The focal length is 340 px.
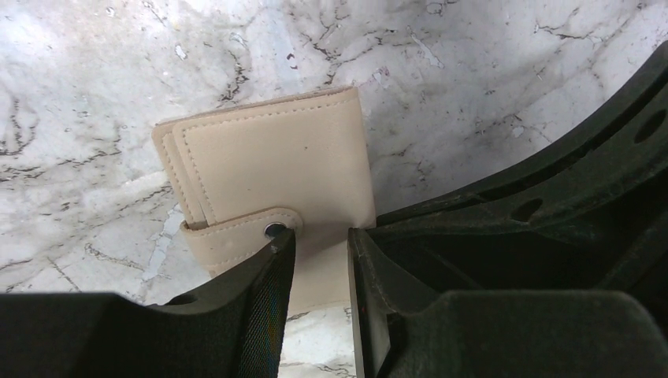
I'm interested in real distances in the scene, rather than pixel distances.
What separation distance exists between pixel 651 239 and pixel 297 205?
0.361ft

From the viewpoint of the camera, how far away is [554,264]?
102mm

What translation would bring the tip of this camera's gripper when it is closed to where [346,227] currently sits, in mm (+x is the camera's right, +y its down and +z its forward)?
(12, -3, 3)

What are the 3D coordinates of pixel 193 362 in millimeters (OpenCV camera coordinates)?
(-22, 26, 52)

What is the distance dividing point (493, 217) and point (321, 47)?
8.8 centimetres

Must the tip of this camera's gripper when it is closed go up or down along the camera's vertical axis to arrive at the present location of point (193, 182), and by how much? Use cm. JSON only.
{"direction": "up", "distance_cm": 2.3}

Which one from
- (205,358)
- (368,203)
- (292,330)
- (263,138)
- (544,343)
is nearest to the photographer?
(544,343)

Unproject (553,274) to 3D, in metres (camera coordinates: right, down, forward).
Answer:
(0.066, 0.025, 0.104)

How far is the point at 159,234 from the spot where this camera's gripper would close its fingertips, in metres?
0.07

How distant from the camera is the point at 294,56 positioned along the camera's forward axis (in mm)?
131

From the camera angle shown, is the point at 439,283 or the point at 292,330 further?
the point at 292,330

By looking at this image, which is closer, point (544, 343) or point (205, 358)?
point (544, 343)

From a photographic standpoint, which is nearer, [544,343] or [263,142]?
[544,343]

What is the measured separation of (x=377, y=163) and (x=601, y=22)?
11.7 centimetres

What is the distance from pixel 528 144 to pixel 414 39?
0.269 feet

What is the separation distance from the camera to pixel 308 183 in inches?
5.49

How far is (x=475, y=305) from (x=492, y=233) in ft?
0.27

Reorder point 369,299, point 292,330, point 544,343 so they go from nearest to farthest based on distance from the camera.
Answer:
point 544,343 → point 369,299 → point 292,330

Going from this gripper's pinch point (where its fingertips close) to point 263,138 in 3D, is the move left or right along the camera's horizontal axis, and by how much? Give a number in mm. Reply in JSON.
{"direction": "left", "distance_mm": 20}

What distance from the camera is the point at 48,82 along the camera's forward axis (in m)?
0.12

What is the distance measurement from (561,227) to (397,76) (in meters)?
0.09

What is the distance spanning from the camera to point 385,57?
0.14 metres

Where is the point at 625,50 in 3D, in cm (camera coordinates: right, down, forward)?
(13.6, -6.7, 15.9)

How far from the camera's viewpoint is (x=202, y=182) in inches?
5.28

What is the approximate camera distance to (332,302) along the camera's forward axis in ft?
0.58

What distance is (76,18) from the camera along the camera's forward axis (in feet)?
0.37

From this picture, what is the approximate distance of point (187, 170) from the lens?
5.23 inches
